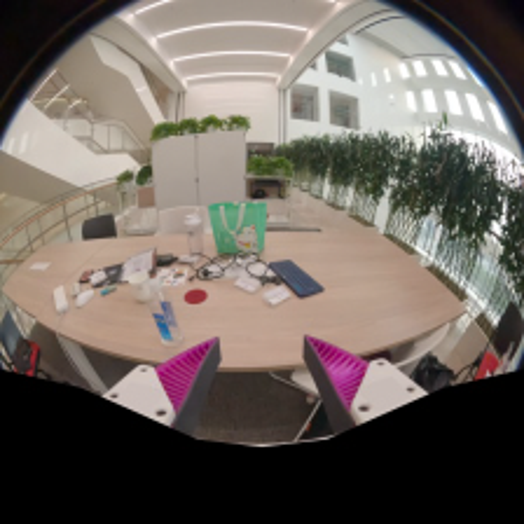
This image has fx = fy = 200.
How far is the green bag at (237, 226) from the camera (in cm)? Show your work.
Real size ≈ 23.5 cm
Endpoints: (237, 204), (237, 251)
Apparent size = 251 − 204 = 47 px
Depth = focal length × real size / apparent size = 200 × 23.5 / 47 = 100.0 cm
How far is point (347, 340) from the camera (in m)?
0.557
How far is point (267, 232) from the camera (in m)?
1.403
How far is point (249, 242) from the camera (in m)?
1.012
